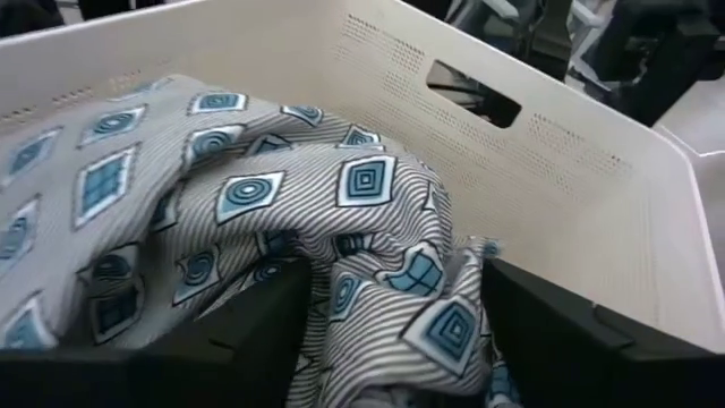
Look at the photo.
Prompt: What advance is still needed to bring the fingertips level with the cloth at pixel (182, 180)?
Response: Around 1.2 centimeters to go.

Prompt: If I want the jaws centered on the cloth at pixel (182, 180) vertically in the wrist view, how far up or down do I go?
Response: About 2.5 centimeters up.

Prompt: How far to the left or right of where the gripper is pointing is the cloth at pixel (182, 180)?
Response: Roughly 6.6 centimeters left for the cloth at pixel (182, 180).

